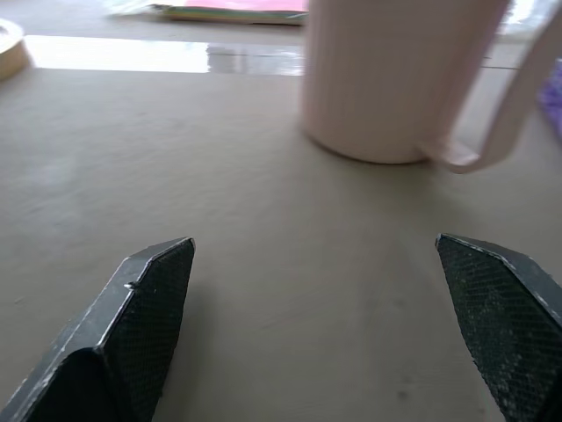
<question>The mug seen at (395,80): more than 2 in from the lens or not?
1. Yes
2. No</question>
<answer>1</answer>
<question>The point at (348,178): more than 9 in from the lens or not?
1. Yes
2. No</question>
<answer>2</answer>
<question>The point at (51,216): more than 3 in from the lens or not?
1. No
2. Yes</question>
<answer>2</answer>
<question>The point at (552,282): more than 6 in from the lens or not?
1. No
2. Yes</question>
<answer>1</answer>
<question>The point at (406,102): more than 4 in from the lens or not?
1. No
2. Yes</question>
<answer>2</answer>
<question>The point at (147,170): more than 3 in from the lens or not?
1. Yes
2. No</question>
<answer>1</answer>
